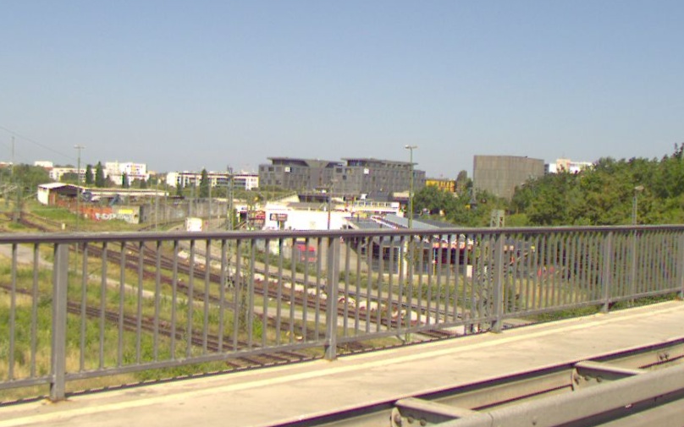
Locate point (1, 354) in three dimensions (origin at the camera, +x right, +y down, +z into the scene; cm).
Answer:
(-1824, 729, 4350)

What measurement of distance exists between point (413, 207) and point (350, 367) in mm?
11679

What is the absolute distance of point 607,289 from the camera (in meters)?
10.1

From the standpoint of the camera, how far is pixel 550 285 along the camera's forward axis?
9.03 metres

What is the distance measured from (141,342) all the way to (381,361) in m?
14.1

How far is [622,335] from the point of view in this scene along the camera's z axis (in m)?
8.61

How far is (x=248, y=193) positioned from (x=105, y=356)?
15997mm

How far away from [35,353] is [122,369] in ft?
19.3

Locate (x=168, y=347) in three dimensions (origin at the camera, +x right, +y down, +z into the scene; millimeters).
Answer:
(-9413, 6960, 44637)

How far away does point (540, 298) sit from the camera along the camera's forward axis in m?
9.01

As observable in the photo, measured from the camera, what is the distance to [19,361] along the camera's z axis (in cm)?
4206

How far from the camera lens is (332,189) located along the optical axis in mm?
74720

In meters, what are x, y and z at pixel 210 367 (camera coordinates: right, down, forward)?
(-6.72, 7.51, 42.08)

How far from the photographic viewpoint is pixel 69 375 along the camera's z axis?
40.3 meters

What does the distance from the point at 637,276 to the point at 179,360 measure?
34097mm

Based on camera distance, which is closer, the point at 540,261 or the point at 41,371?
the point at 540,261

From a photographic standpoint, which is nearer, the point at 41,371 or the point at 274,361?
the point at 41,371

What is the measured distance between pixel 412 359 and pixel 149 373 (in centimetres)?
1708

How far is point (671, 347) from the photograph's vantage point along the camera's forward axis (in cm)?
807

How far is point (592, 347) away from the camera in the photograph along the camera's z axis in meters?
7.83

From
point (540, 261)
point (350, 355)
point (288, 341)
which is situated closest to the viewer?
point (540, 261)

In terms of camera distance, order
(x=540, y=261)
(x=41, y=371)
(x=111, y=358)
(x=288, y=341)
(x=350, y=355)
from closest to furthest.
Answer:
(x=540, y=261), (x=41, y=371), (x=111, y=358), (x=350, y=355), (x=288, y=341)

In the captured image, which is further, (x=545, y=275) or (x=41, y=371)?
(x=41, y=371)
